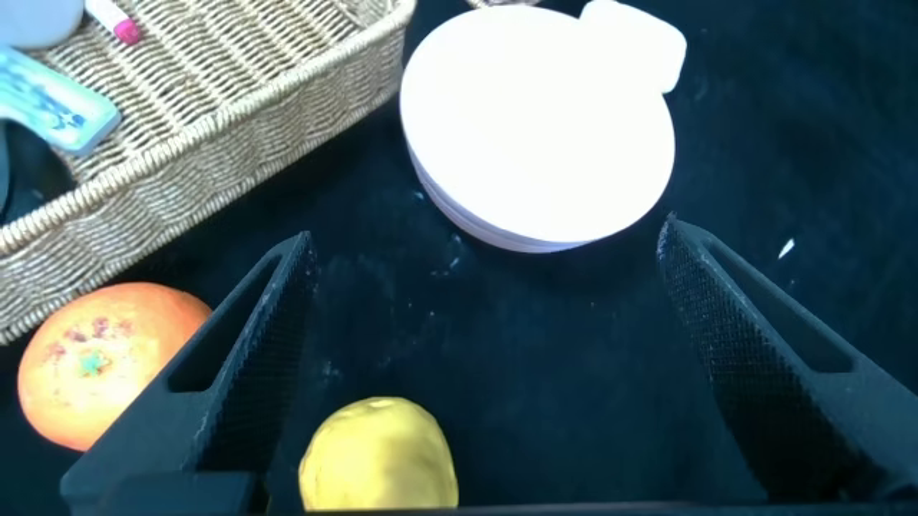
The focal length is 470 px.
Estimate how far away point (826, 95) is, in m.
0.40
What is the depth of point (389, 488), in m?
0.17
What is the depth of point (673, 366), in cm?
28.0
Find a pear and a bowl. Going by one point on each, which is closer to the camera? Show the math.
Pear: pixel (376, 457), depth ≈ 18.0 cm
Bowl: pixel (538, 136), depth ≈ 27.0 cm
Compare the depths: 18.0 < 27.0
Closer to the camera: pear
